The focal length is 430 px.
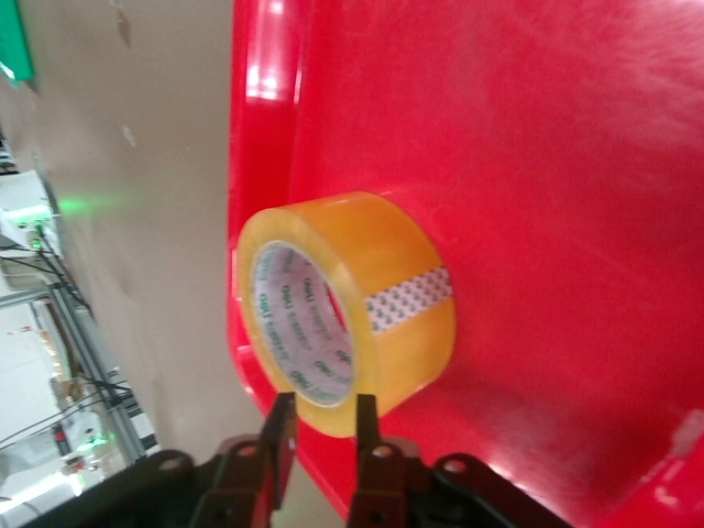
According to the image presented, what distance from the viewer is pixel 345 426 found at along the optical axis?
19.0 centimetres

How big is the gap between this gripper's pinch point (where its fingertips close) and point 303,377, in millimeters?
62

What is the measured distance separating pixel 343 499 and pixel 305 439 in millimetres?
46

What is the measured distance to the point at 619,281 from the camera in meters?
0.133

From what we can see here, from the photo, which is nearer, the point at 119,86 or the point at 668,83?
the point at 668,83

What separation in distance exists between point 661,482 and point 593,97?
12.5cm

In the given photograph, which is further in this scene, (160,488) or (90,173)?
(90,173)

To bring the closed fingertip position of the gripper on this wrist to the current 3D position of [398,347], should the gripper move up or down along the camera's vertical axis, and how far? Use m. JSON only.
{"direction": "up", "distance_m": 0.028}

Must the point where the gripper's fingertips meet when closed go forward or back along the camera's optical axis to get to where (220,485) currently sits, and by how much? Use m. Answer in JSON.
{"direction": "back", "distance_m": 0.061}

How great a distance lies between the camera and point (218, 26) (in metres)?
0.272

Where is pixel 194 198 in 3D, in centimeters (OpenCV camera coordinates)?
(-14.3, -6.0, 37.7)

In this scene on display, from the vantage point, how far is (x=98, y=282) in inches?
33.92

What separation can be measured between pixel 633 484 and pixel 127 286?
0.699m

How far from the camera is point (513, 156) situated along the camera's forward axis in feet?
0.488

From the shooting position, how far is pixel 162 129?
389 mm

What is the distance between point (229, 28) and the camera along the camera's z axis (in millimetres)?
263

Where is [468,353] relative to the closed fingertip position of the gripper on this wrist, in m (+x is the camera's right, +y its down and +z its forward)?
(0.061, -0.021, 0.024)

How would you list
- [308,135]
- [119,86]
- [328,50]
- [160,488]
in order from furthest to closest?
[119,86]
[308,135]
[328,50]
[160,488]

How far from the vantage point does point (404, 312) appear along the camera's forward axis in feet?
0.552

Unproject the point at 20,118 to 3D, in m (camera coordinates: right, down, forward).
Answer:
(-0.863, -0.381, 1.089)

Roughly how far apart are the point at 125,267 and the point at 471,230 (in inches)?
24.33

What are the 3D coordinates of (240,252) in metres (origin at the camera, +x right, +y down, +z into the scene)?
(-0.060, -0.007, 0.223)

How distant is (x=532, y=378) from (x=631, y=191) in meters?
0.079

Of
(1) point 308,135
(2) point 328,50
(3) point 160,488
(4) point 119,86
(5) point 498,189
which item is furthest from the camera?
(4) point 119,86

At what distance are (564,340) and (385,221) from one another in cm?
8.4

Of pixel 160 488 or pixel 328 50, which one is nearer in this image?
pixel 160 488

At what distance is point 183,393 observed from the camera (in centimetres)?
58.3
